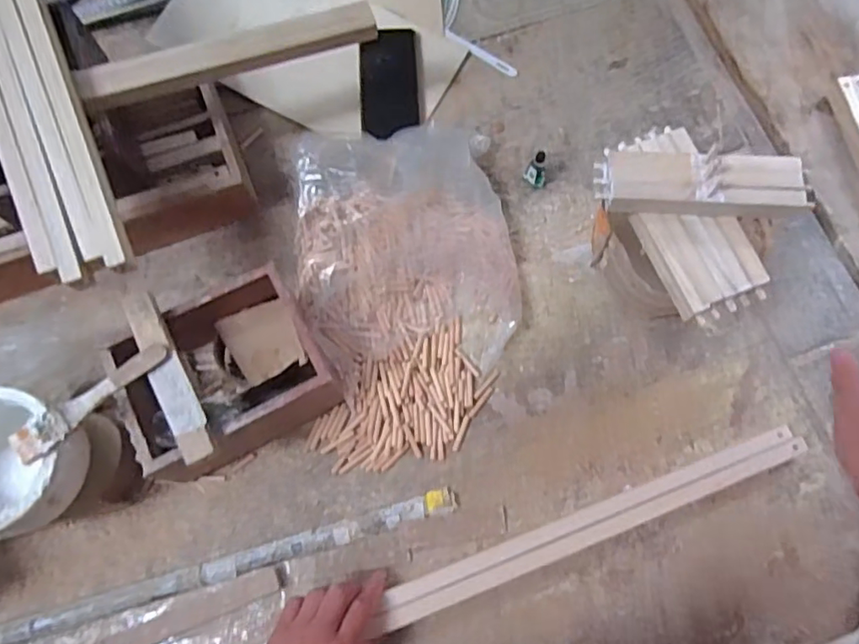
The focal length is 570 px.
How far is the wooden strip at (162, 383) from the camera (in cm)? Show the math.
Edge pixels: (130, 284), (203, 461)
Real span parallel to the image plane ≈ 17.3 cm
Span in pixels = √((203 − 130)² + (461 − 284)²) = 191 px
Depth = focal length × real span / span in pixels = 570 × 17.3 / 191 = 51.6 cm
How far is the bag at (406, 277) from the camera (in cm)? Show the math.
Edge pixels: (428, 124), (430, 460)
Real span parallel to the image plane ≈ 37.5 cm
Span in pixels = √((430 − 428)² + (460 − 124)²) = 336 px
Depth = focal length × real span / span in pixels = 570 × 37.5 / 336 = 63.6 cm
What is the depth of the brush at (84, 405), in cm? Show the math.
Edge pixels: (15, 454), (168, 346)
Real span parallel to the image plane ≈ 16.4 cm
Span in pixels = √((168 − 15)² + (454 − 346)²) = 187 px
Depth = focal length × real span / span in pixels = 570 × 16.4 / 187 = 50.0 cm
